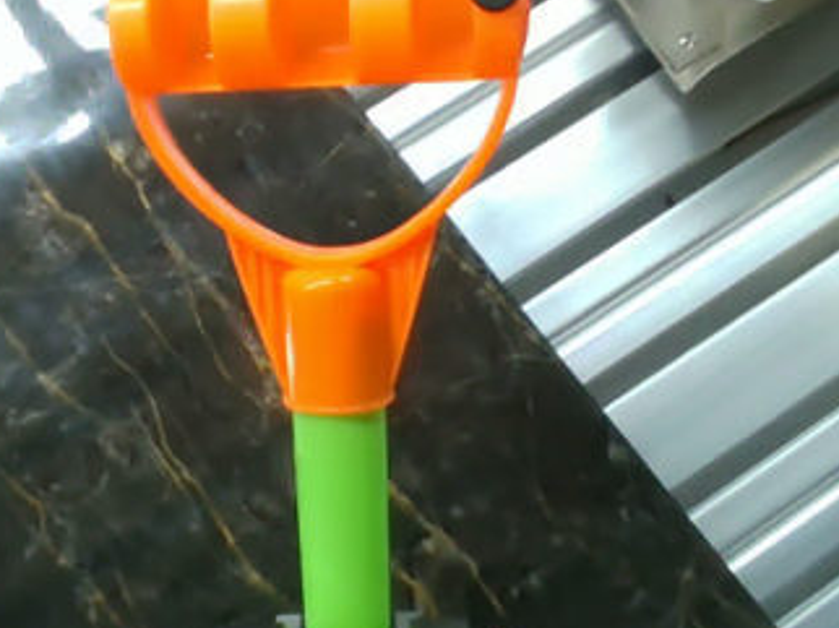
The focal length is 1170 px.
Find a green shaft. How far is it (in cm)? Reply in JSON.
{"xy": [345, 608], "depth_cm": 15.3}
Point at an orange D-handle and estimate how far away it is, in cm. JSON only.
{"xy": [397, 19], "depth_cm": 14.1}
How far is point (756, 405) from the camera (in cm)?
35.9
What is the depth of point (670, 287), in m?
0.37
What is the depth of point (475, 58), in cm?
14.3
